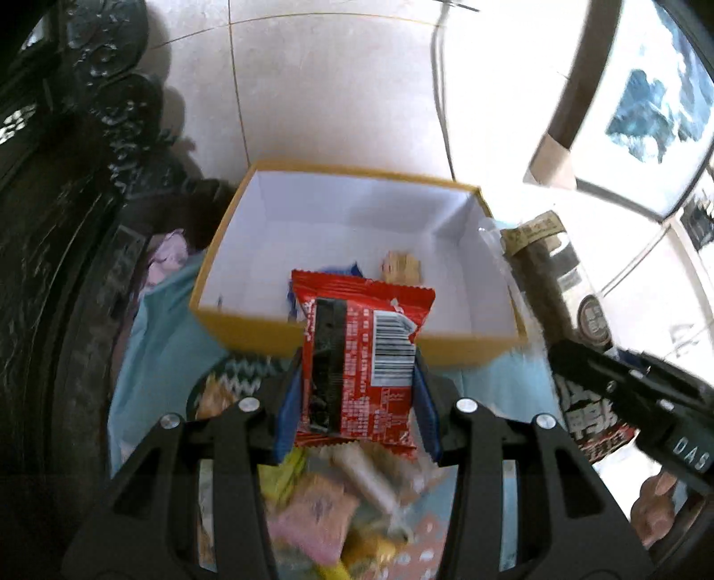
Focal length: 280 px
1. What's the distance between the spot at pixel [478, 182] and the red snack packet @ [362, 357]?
around 0.433 meters
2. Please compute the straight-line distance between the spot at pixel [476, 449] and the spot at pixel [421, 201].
around 0.363 meters
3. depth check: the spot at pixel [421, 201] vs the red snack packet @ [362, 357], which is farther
the spot at pixel [421, 201]
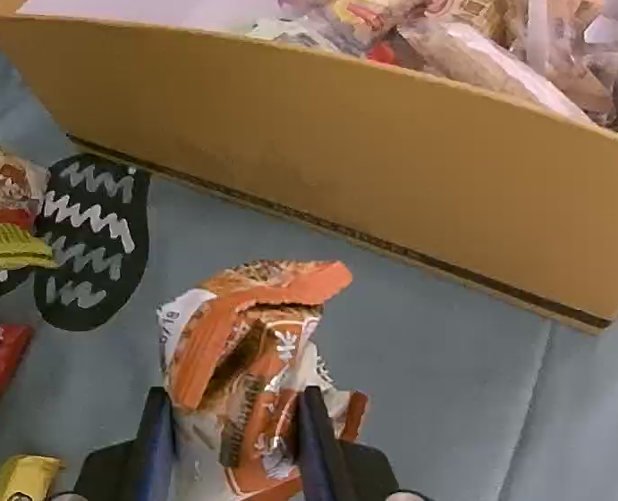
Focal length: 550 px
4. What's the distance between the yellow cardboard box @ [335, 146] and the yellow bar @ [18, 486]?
around 0.198 meters
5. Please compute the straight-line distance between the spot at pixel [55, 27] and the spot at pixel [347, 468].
around 0.216 meters
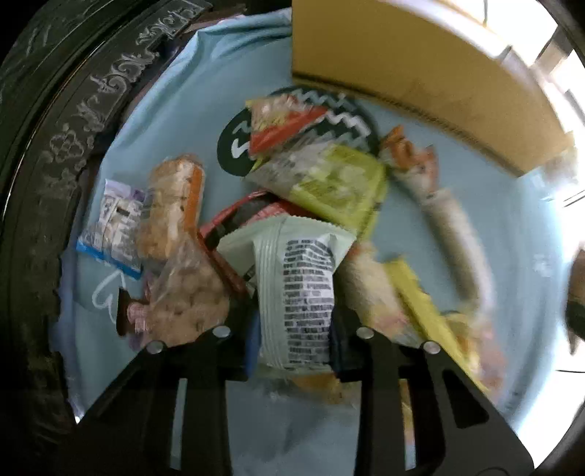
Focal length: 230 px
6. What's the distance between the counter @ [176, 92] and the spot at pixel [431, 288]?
around 0.321 meters
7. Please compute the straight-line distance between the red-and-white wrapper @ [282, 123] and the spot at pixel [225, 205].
around 0.078 meters
